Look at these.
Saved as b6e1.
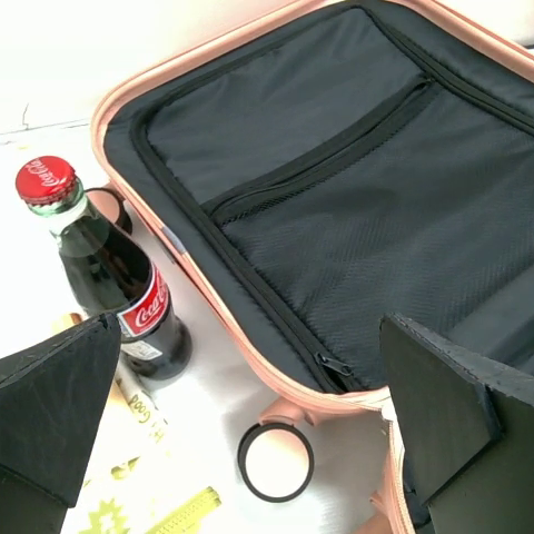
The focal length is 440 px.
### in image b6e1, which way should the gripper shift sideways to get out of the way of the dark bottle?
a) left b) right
b)

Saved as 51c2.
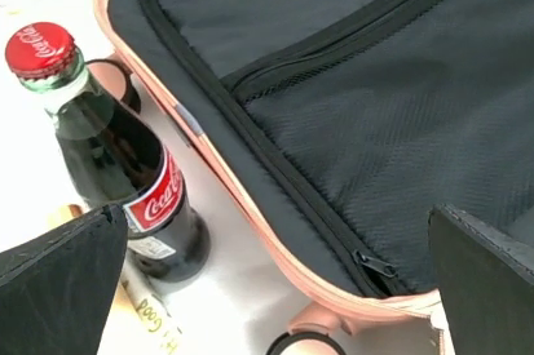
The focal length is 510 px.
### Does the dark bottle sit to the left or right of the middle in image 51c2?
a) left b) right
a)

